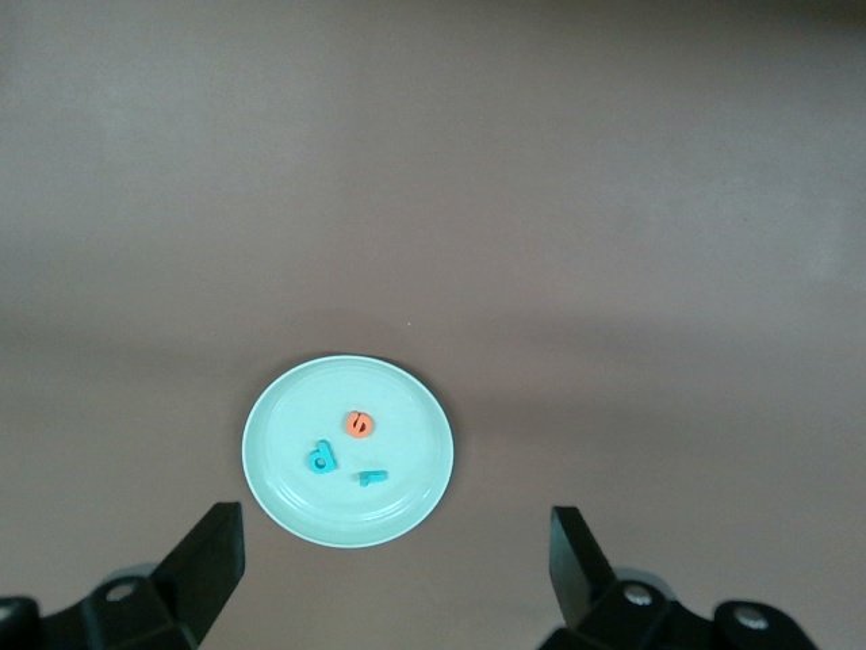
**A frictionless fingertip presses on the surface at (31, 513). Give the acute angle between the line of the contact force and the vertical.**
0 degrees

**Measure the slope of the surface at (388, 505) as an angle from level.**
18 degrees

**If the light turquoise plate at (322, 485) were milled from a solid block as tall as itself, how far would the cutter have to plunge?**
1.8 centimetres

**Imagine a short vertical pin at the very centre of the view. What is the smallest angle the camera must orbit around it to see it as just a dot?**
12 degrees

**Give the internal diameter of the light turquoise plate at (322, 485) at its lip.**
18.6 centimetres

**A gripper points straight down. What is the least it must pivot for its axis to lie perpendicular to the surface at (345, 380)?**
6 degrees

